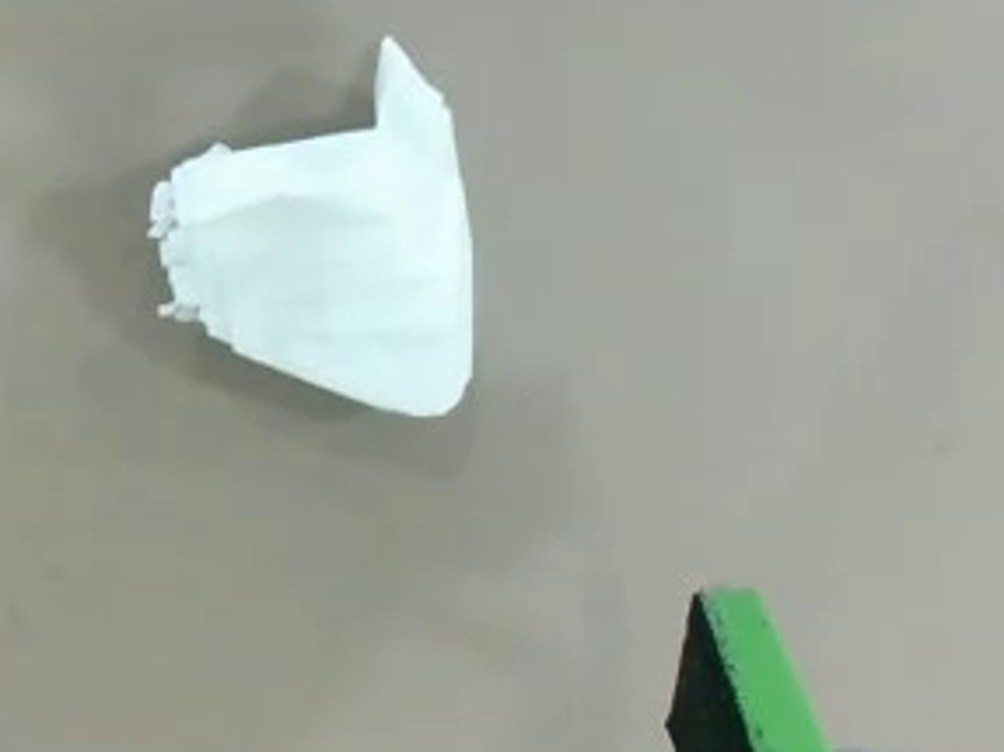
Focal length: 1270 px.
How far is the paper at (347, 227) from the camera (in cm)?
23.4
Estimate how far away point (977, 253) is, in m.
0.283
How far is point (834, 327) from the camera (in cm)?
27.7
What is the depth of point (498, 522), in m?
0.265
